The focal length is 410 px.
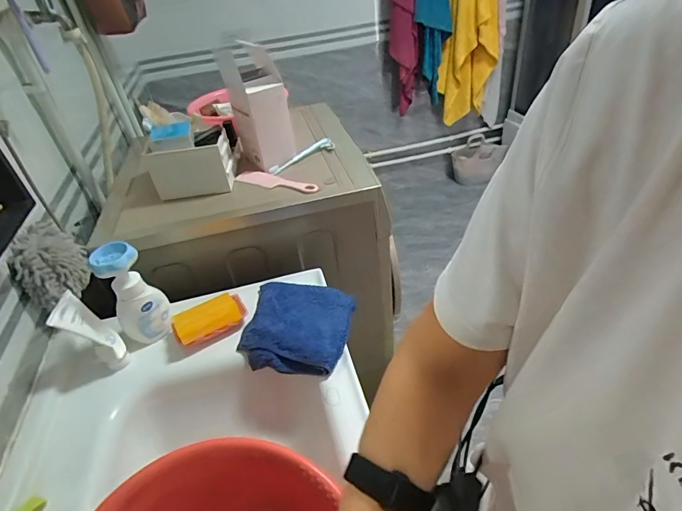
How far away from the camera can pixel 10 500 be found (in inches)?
22.14

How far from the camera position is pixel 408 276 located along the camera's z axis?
214.2 cm

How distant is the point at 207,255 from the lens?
880 mm

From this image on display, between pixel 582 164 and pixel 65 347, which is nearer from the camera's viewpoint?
pixel 582 164

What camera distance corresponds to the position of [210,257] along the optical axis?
889mm

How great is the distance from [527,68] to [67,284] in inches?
100.42

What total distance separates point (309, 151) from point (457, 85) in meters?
1.618

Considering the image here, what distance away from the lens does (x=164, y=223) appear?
0.817m

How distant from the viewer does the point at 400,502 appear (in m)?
0.313

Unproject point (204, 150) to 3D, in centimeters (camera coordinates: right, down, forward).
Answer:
(-28.2, -21.7, 85.1)

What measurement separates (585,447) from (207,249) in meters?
0.766

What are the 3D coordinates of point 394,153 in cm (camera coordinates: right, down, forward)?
(33.7, -64.4, 258.7)

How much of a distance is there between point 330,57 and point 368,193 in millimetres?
1411

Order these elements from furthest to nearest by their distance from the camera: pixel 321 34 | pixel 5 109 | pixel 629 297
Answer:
pixel 321 34 > pixel 5 109 > pixel 629 297

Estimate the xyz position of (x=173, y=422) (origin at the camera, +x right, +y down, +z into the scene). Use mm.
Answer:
(-277, 277, 680)

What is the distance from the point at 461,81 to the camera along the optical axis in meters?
2.295

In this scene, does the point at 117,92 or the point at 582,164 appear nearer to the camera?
the point at 582,164

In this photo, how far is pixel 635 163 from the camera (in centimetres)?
19.2

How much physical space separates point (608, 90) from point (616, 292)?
0.327 ft

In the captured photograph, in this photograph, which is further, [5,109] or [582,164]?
[5,109]

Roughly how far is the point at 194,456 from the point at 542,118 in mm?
517

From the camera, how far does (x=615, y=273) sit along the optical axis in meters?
0.208

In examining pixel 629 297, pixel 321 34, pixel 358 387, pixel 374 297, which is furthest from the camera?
pixel 321 34
